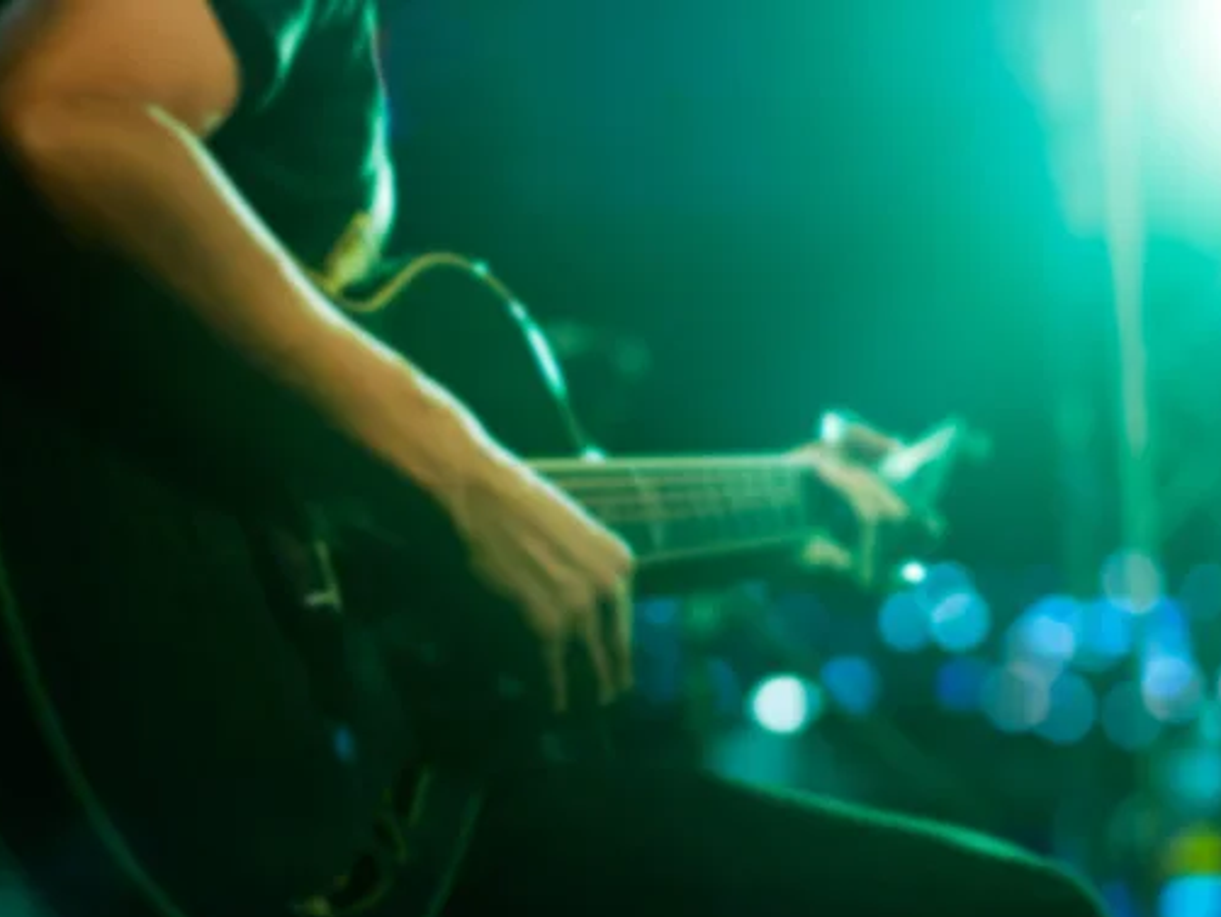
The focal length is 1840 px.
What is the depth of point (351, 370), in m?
0.847
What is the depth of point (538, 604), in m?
0.880
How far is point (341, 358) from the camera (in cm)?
84.5
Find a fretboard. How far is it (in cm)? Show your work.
Location: (691, 502)
Edges: (533, 465), (816, 512)
Span in pixels = √((816 − 533)² + (512 − 465)²) = 287 px
Actual span ≈ 19.7 cm
Depth = focal length × actual span / span in pixels = 1840 × 19.7 / 287 = 126.3 cm
